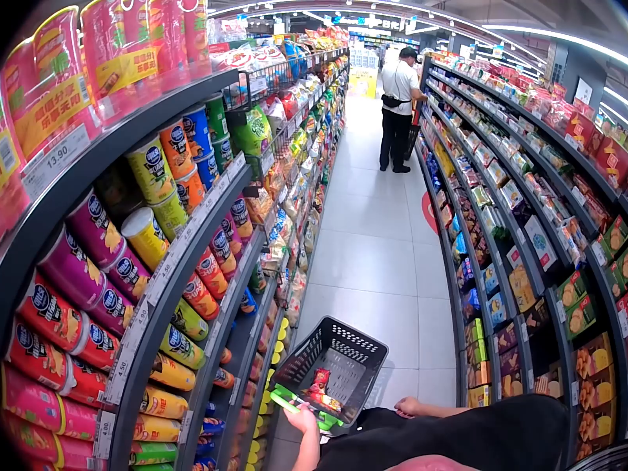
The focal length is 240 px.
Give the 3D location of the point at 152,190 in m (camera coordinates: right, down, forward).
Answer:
(-0.279, -0.079, 0.344)

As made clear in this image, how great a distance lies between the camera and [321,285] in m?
1.776

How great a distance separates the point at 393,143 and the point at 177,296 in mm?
2962

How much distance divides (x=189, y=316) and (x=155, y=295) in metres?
0.178

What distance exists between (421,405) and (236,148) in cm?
98.0

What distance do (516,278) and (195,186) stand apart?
5.149 feet

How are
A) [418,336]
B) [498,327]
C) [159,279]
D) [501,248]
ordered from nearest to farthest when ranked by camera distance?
[159,279] → [498,327] → [501,248] → [418,336]

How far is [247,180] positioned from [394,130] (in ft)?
8.475

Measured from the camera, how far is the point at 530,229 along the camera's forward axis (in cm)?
96.6

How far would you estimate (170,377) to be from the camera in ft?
1.264

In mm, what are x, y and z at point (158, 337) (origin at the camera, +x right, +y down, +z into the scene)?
(-272, 172, 327)

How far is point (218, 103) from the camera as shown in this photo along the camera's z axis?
474 millimetres

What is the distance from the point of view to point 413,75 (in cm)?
200.7

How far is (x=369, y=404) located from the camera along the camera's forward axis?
118.5 cm

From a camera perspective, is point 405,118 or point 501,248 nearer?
point 501,248

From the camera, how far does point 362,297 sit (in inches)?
68.47

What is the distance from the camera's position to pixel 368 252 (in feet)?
6.478

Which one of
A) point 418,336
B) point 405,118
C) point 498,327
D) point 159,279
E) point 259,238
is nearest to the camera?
point 159,279

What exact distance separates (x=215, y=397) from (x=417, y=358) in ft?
4.406

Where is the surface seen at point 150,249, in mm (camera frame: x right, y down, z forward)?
(-283, 22, 346)

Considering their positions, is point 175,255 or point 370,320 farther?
point 370,320

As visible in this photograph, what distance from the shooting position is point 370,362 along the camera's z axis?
1.220 m

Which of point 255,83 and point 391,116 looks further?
point 391,116
